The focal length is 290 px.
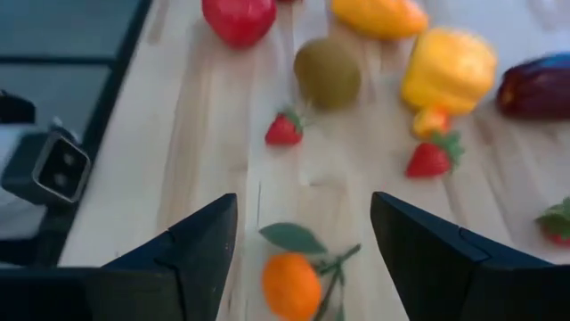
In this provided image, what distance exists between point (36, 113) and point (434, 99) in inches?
15.41

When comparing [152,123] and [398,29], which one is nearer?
[152,123]

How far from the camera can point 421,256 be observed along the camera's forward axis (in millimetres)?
75

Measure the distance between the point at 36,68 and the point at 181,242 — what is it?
0.379 metres

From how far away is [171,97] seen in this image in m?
0.304

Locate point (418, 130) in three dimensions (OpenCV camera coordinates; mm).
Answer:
(128, -27, 275)

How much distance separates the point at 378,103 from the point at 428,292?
25.9 centimetres

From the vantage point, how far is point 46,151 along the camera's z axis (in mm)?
209

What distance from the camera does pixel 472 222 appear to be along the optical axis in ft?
0.799

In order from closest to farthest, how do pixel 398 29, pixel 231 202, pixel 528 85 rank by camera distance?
pixel 231 202
pixel 528 85
pixel 398 29

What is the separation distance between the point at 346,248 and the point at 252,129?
0.140 metres

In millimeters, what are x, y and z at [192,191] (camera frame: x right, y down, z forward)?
(-79, 28, 252)

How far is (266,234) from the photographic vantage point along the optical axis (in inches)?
8.37

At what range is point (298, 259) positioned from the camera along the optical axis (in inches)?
7.53

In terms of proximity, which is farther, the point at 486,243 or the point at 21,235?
the point at 21,235

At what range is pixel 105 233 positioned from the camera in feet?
0.760

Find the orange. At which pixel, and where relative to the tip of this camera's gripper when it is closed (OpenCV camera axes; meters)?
(291, 285), offset (-0.006, 0.061, 0.073)

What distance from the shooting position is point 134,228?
0.769ft
